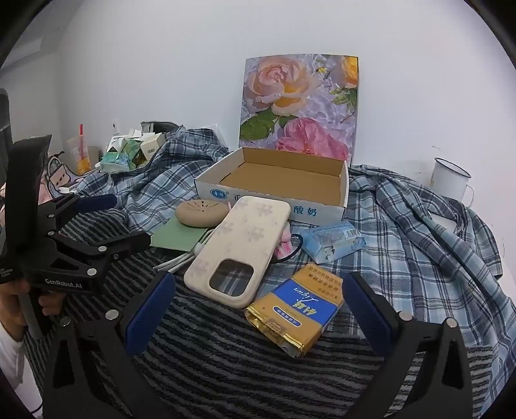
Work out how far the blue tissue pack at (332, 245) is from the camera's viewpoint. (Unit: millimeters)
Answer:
208 millimeters.
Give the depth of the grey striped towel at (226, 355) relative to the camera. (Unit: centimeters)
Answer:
12.1 centimeters.
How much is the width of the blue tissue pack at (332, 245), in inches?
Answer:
1.6 inches.
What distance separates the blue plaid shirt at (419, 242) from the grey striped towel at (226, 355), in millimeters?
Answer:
275 millimeters.
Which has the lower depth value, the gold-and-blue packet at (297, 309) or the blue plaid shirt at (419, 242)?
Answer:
The gold-and-blue packet.
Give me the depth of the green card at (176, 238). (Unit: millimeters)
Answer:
224 millimeters.
